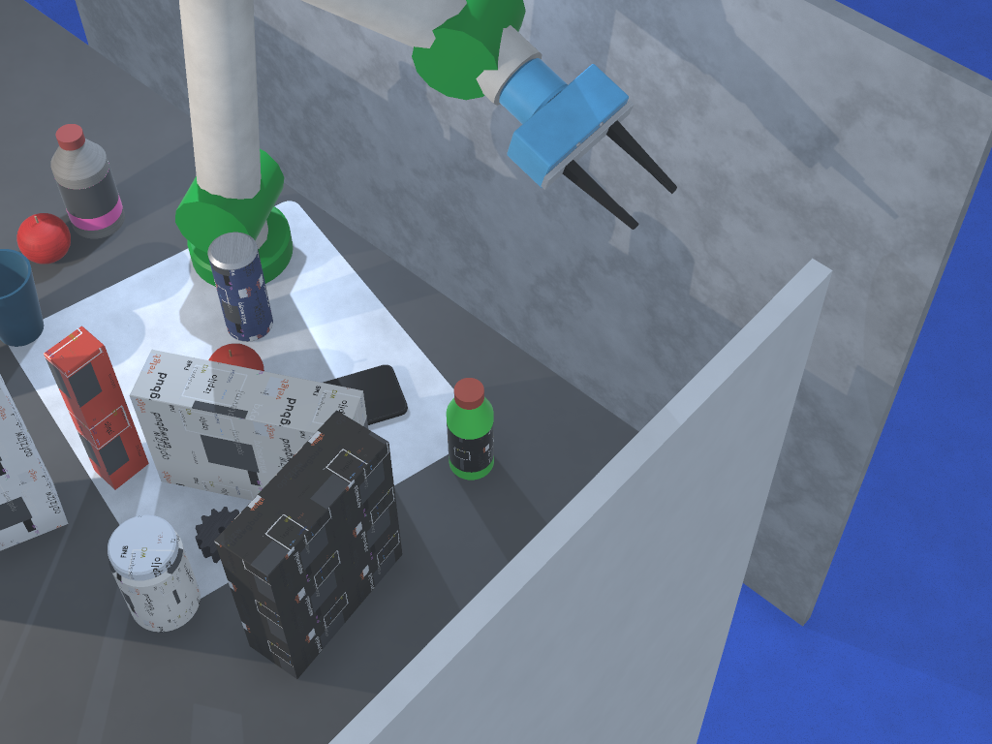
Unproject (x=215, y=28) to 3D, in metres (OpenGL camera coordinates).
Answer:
(-0.268, 0.328, -1.355)

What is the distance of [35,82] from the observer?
1864mm

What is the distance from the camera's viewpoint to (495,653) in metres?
1.03

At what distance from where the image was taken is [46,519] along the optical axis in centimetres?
144.7

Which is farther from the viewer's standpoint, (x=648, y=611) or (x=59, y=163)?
(x=59, y=163)

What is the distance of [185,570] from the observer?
134.8 cm

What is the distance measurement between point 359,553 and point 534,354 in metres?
0.91

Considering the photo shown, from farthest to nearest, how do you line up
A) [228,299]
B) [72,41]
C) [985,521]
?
[985,521] > [72,41] > [228,299]

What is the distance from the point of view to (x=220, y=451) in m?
1.42

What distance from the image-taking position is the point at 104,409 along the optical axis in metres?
1.40

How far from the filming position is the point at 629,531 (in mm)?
1130

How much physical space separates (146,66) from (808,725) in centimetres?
158.9

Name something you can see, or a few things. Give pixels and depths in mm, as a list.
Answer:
- bottle (86, 184): 1630 mm
- box (313, 542): 1243 mm

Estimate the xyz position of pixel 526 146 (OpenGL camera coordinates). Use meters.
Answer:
(0.030, 0.222, -1.398)

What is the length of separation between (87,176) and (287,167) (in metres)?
0.80

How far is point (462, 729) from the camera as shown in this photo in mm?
1078

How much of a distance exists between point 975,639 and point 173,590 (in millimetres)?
1330

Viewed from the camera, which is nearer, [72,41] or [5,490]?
[5,490]
